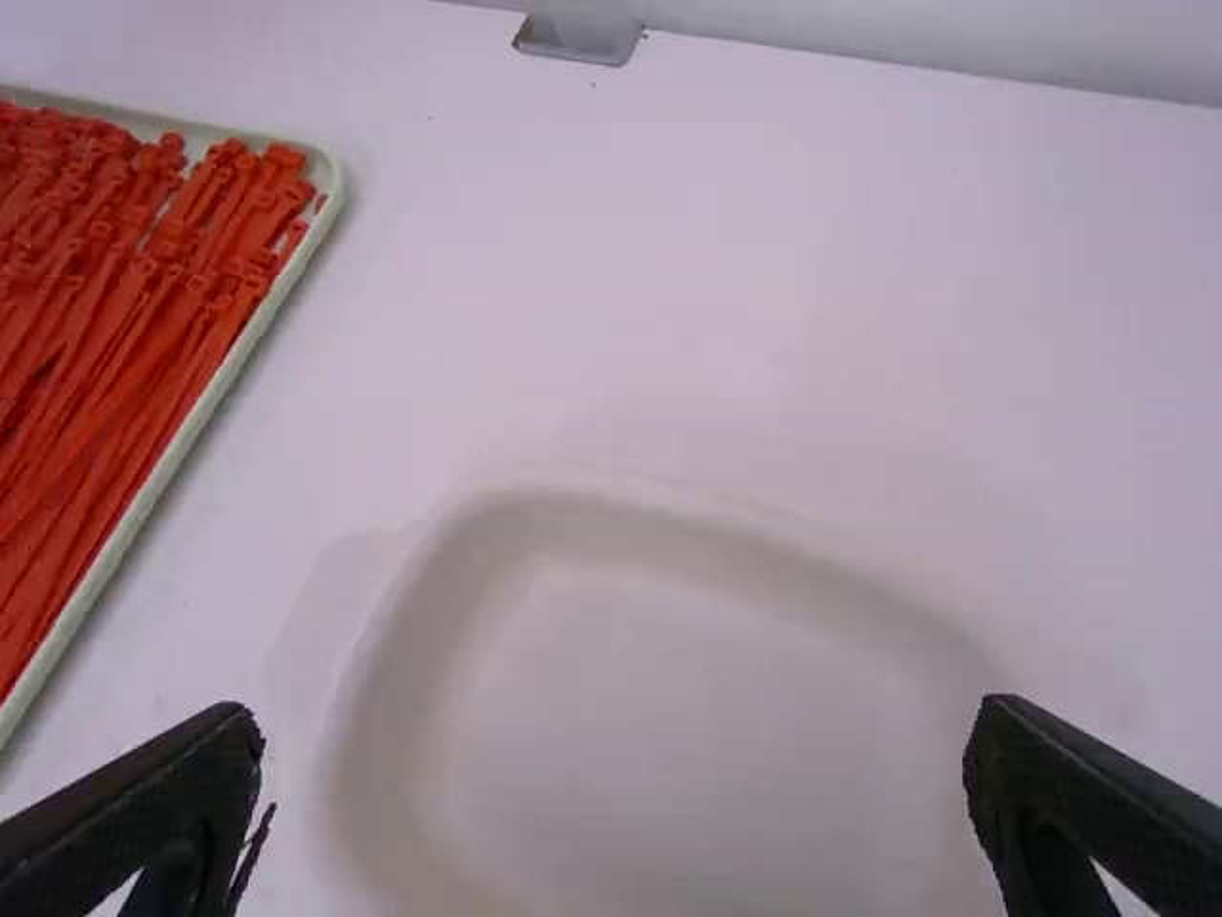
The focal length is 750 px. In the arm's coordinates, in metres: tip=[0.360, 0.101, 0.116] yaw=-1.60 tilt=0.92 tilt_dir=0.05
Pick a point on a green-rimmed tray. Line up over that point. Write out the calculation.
Green-rimmed tray: at (329, 188)
Spot straight below the gripper: (671, 798)
Gap right in the image ≈ -0.149 m
Gap up in the image ≈ 0.263 m
Image right, in the arm's axes = (cos(yaw), sin(yaw)) = (cos(-1.60), sin(-1.60)) = (-0.029, -1.000)
Image up, in the arm's axes = (-sin(yaw), cos(yaw)) = (1.000, -0.029)
Move = gap right × image right + gap up × image up = -0.149 × (-0.029, -1.000) + 0.263 × (1.000, -0.029) = (0.267, 0.141) m
Target = tip + move = (0.360, 0.101) + (0.267, 0.141) = (0.627, 0.242) m
Length of the move = √(0.267² + 0.141²) = 0.302 m
Lined up before the move (within 0.02 m)? 0.302 ≥ 0.02, so no
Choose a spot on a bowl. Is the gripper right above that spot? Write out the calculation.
Bowl: at (669, 707)
Spot straight below the gripper: (671, 798)
Gap right in the image ≈ 0.000 m
Gap up in the image ≈ 0.026 m
Image right, in the arm's axes = (cos(yaw), sin(yaw)) = (cos(-1.60), sin(-1.60)) = (-0.029, -1.000)
Image up, in the arm's axes = (-sin(yaw), cos(yaw)) = (1.000, -0.029)
Move = gap right × image right + gap up × image up = 0.000 × (-0.029, -1.000) + 0.026 × (1.000, -0.029) = (0.026, -0.001) m
Target = tip + move = (0.360, 0.101) + (0.026, -0.001) = (0.386, 0.100) m
Length of the move = √(0.026² + (-0.001)²) = 0.026 m
Lined up (within 0.02 m)? 0.026 ≥ 0.02, so no
